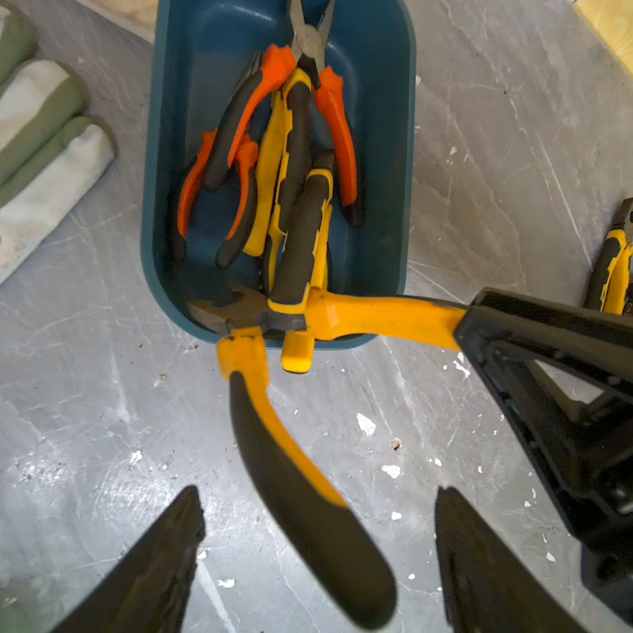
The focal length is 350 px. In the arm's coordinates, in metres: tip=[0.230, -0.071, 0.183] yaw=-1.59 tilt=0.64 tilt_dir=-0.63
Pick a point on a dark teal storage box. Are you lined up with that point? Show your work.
Dark teal storage box: pixel (211, 34)
Where the gripper would land, going straight down: (314, 506)
Error right in the image: about -0.009 m
Error up in the image: about 0.242 m
Image right, in the arm's axes = (cos(yaw), sin(yaw)) = (cos(-1.59), sin(-1.59)) = (-0.019, -1.000)
Image up, in the arm's axes = (-sin(yaw), cos(yaw)) = (1.000, -0.019)
Move = error right * image right + error up * image up = -0.009 * (-0.019, -1.000) + 0.242 * (1.000, -0.019) = (0.242, 0.004) m
New position = tip + move = (0.230, -0.071) + (0.242, 0.004) = (0.472, -0.067) m
Distance to move = sqrt(0.242^2 + 0.004^2) = 0.242 m
Lined up (within 0.02 m)? 0.242 >= 0.02, so no
